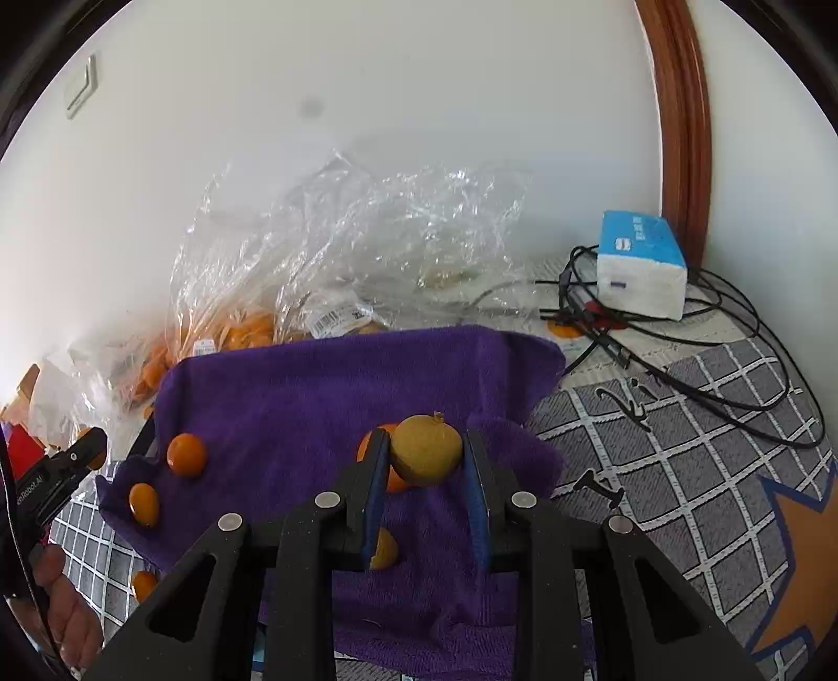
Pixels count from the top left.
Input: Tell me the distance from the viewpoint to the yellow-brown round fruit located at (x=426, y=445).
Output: 10.4 cm.
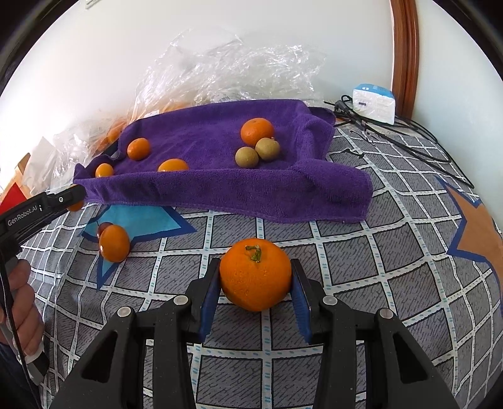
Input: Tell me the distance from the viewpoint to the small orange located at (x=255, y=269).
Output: 9.5 cm.
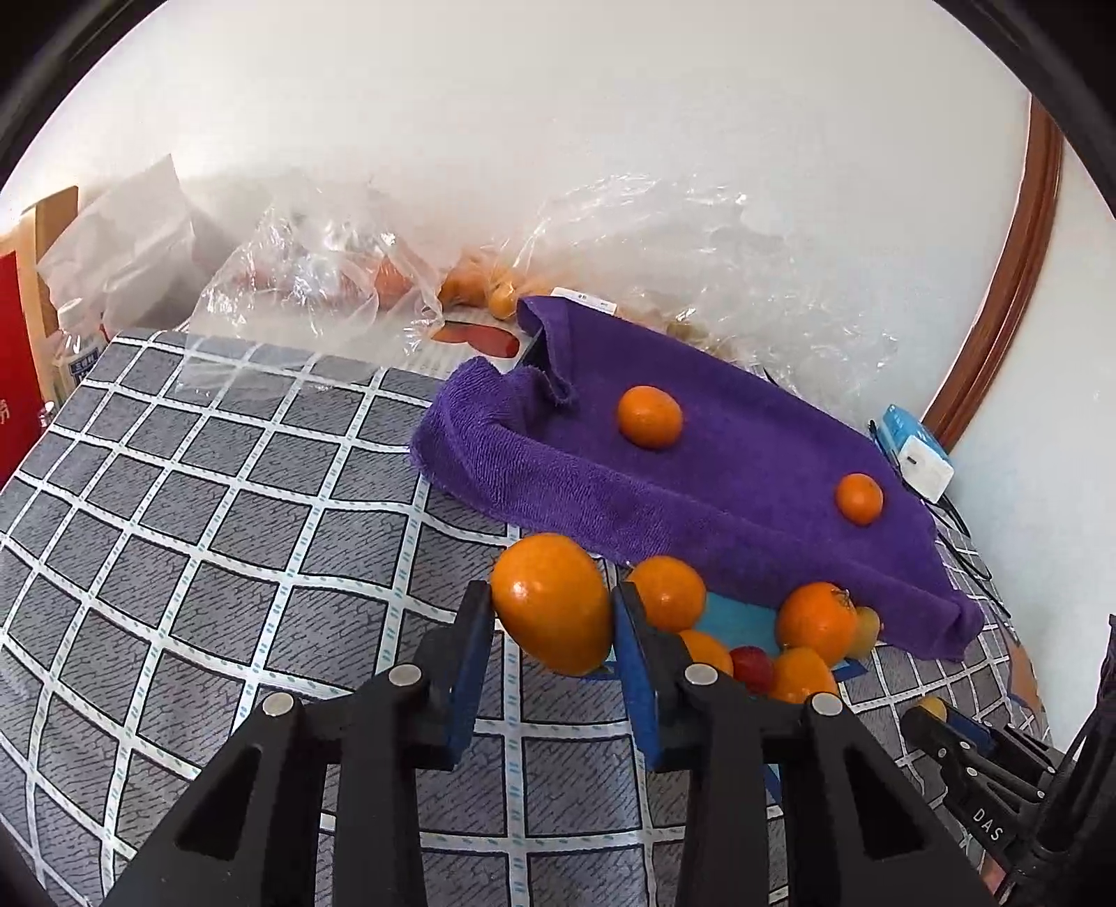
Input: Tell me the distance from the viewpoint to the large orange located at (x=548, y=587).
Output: 10.4 cm.
